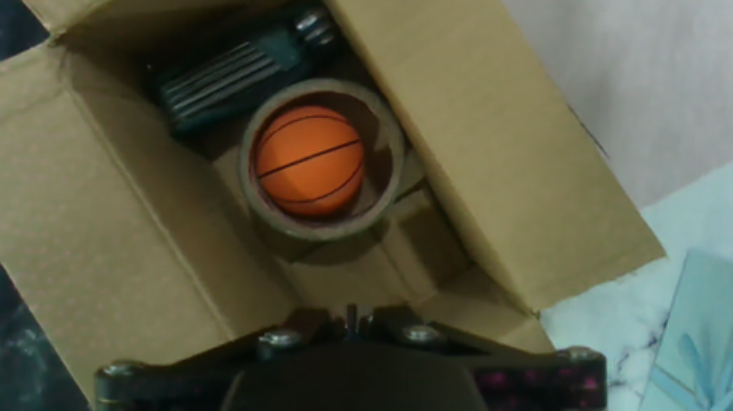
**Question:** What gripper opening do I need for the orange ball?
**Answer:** 2.2 inches.

